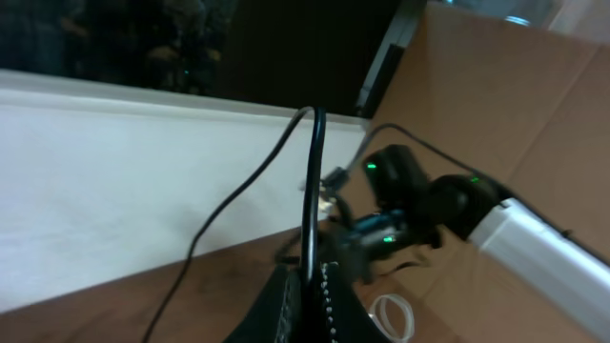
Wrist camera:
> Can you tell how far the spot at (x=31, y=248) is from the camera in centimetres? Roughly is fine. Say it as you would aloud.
forty-six centimetres
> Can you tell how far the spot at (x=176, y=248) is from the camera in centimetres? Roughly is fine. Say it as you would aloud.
sixty-eight centimetres
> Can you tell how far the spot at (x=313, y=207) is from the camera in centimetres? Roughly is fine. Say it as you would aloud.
ten centimetres
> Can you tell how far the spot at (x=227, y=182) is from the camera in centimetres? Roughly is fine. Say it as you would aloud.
sixty-nine centimetres
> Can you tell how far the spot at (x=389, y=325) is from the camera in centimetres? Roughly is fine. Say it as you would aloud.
seventy-nine centimetres
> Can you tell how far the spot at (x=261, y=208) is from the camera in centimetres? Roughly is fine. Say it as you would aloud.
eighty-three centimetres
